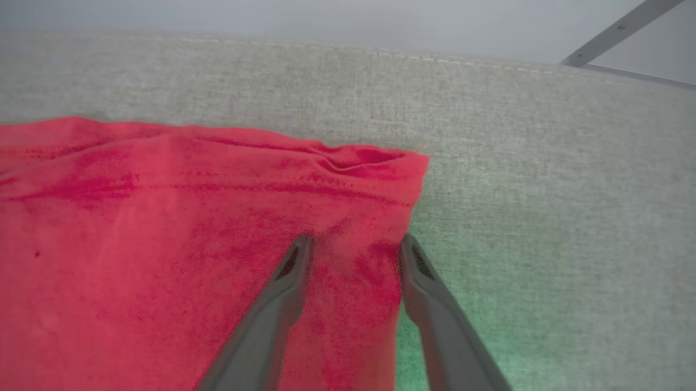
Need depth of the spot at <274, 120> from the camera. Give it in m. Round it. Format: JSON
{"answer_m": 0.13}

